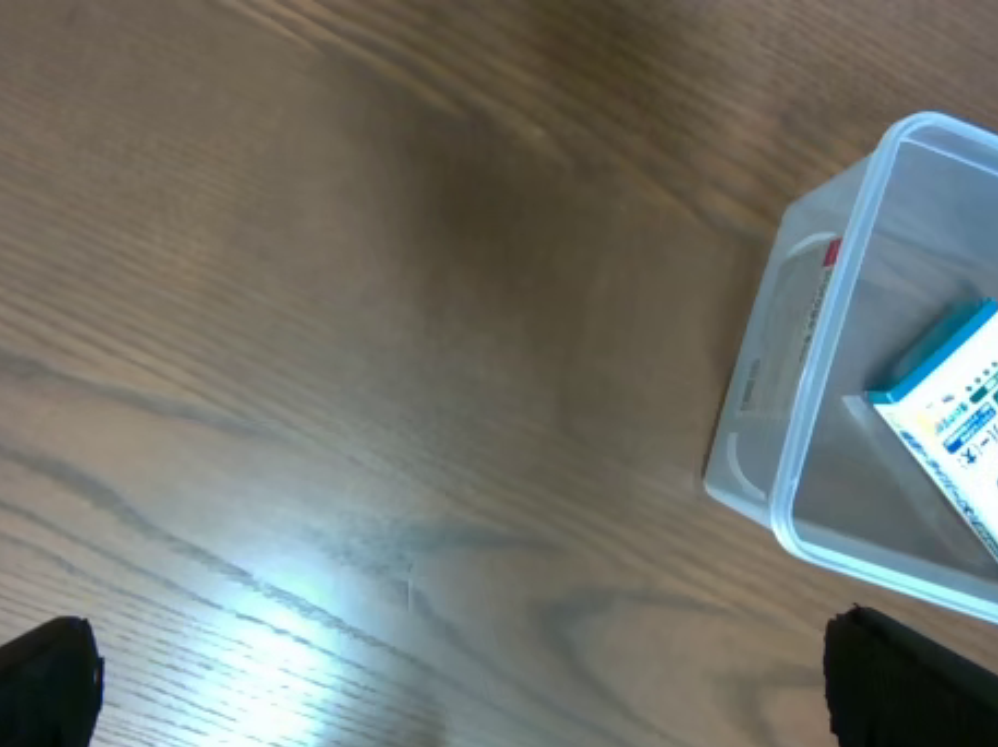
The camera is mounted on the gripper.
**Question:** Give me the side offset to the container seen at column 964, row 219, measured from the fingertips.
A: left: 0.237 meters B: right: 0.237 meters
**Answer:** B

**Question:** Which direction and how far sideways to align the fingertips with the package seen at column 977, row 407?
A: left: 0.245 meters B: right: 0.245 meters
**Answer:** B

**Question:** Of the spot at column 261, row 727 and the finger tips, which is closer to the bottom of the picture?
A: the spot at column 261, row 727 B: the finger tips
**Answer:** A

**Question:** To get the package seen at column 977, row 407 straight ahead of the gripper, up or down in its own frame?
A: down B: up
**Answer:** A

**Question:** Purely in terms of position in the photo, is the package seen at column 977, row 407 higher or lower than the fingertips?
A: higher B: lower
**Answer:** A

